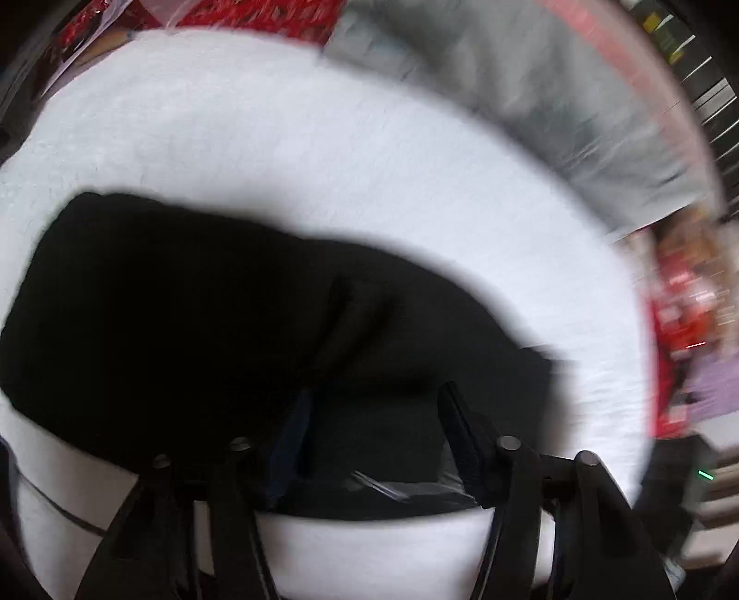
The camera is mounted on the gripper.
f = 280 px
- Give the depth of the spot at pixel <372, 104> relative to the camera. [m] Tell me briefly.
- 0.209 m, roughly.
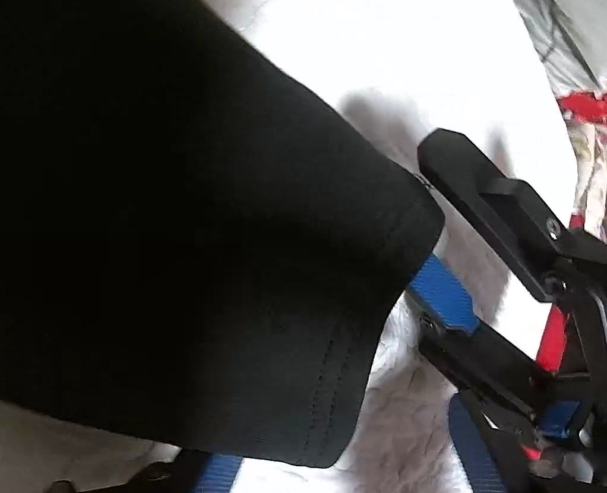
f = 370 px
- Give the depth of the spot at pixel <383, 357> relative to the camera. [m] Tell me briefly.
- 0.134 m, roughly.
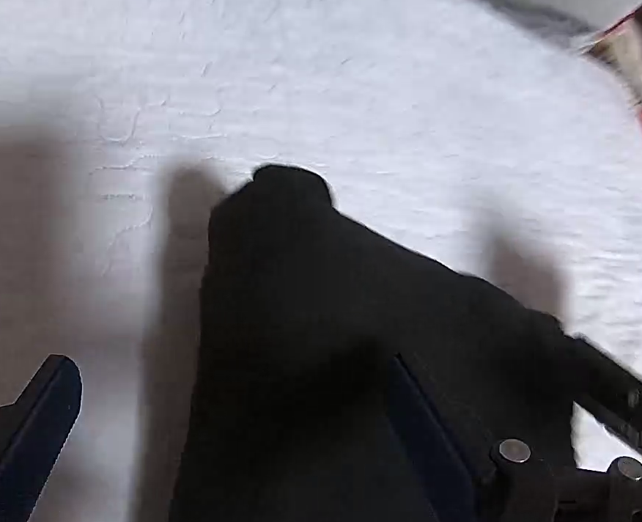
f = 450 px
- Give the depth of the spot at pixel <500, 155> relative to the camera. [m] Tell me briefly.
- 0.214 m, roughly.
